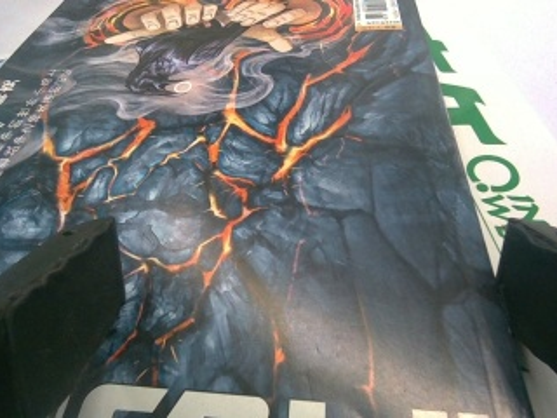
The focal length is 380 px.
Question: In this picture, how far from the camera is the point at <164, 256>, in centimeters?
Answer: 10.1 centimeters.

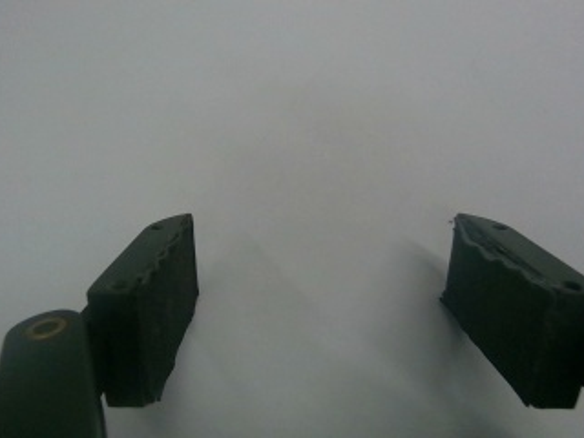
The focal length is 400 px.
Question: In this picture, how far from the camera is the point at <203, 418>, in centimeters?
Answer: 9.6 centimeters.

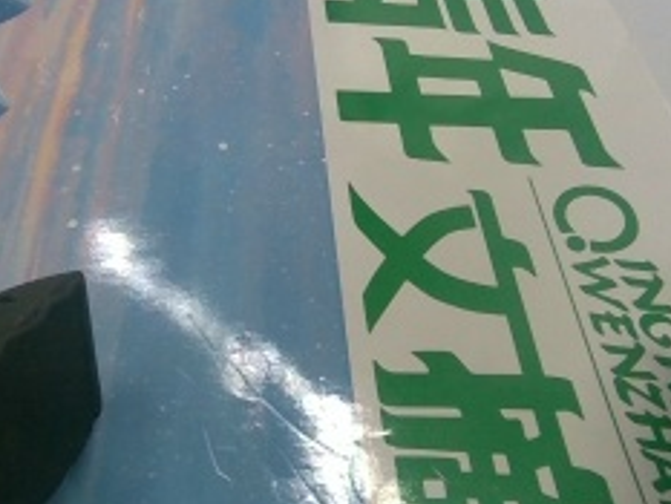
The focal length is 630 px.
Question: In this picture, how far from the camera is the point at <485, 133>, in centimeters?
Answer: 12.8 centimeters.

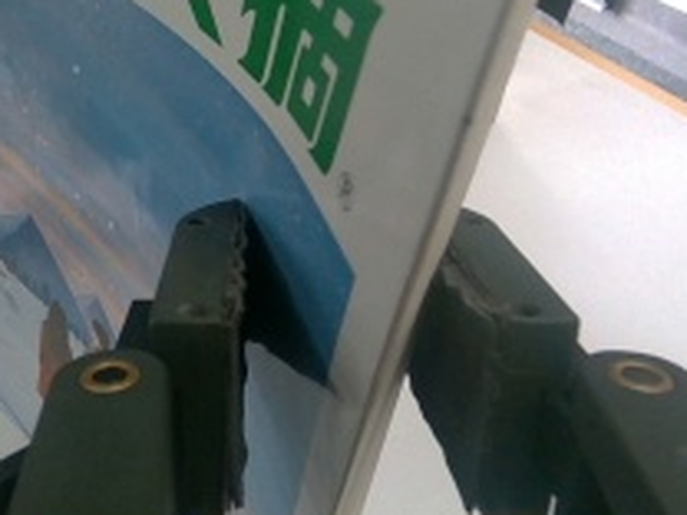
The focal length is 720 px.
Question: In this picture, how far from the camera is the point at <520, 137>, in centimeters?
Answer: 41.0 centimeters.

